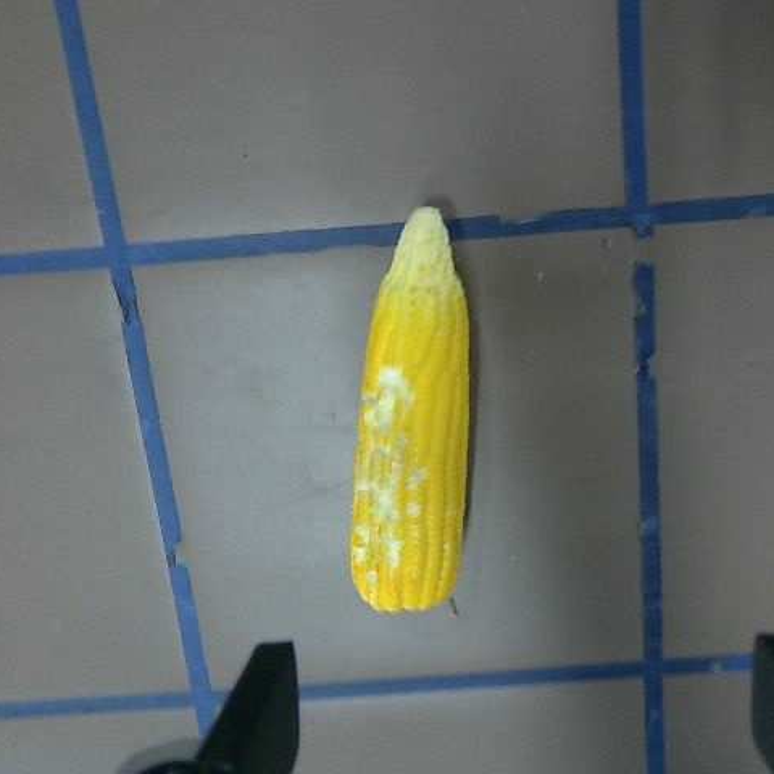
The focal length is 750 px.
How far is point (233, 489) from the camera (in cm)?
37.3
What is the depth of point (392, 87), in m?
0.325
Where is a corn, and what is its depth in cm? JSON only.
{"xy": [411, 447], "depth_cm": 31.9}
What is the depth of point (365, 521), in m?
0.335
